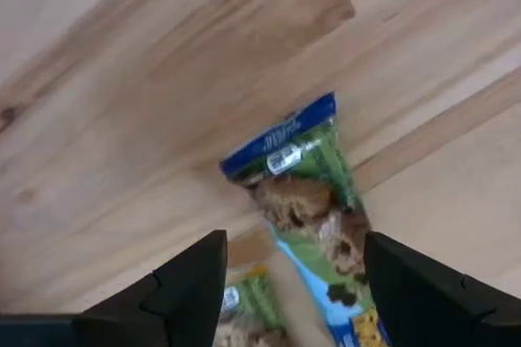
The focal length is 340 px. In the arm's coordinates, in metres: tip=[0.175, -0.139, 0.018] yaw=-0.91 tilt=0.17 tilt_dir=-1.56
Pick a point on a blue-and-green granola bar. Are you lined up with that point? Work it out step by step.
Blue-and-green granola bar: at (315, 234)
Spot straight below the gripper: (292, 225)
Offset right in the image ≈ 0.008 m
Offset up in the image ≈ -0.004 m
Image right, in the arm's axes = (cos(yaw), sin(yaw)) = (cos(-0.91), sin(-0.91)) = (0.614, -0.790)
Image up, in the arm's axes = (-sin(yaw), cos(yaw)) = (0.790, 0.614)
Move = offset right * image right + offset up * image up = 0.008 * (0.614, -0.790) + (-0.004) * (0.790, 0.614) = (0.002, -0.009) m
Goal = tip + move = (0.175, -0.139) + (0.002, -0.009) = (0.177, -0.148) m
Length of the move = sqrt(0.002^2 + (-0.009)^2) = 0.009 m
Lined up (within 0.02 m)? 0.009 < 0.02, so yes
